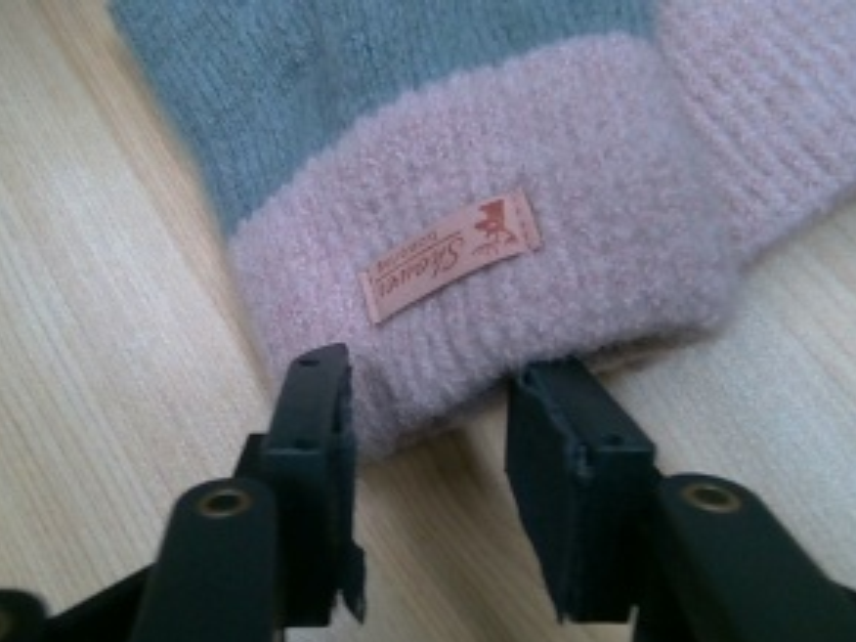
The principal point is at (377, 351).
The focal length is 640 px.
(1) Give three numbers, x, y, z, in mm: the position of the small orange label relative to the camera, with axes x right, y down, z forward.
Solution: [13, -17, 109]
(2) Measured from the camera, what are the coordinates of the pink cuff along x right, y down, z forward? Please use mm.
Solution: [33, -24, 105]
